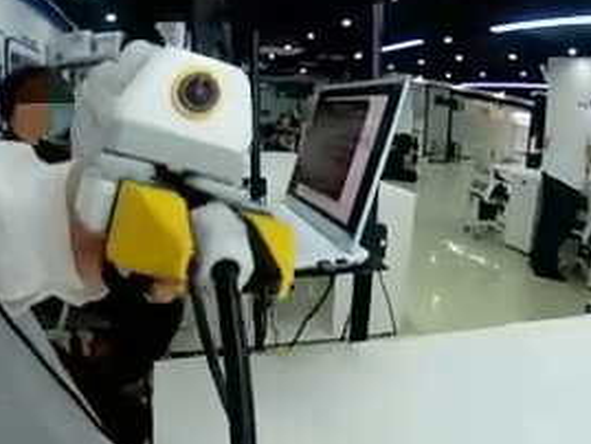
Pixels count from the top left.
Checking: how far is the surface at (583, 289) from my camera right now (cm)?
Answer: Approximately 318.3cm.
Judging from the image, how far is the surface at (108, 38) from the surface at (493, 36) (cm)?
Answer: About 439.9cm.
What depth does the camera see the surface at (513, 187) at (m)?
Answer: Roughly 3.983m.
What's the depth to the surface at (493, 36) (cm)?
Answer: 519.4cm, roughly.
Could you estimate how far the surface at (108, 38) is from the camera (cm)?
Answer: I'd say 387.0cm.
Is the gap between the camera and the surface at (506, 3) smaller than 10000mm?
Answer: Yes
